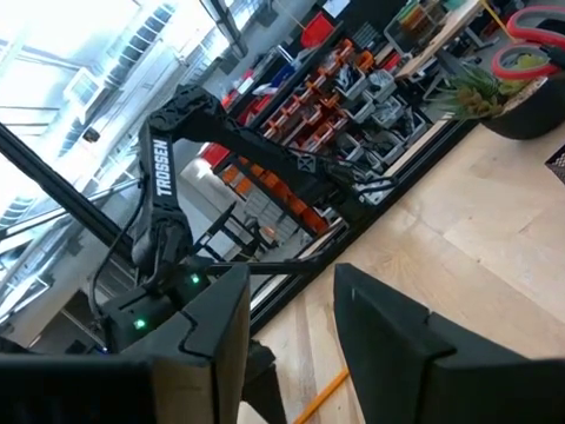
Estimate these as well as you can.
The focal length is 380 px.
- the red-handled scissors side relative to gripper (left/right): right
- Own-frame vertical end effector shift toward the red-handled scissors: up
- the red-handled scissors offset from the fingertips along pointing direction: 27 cm
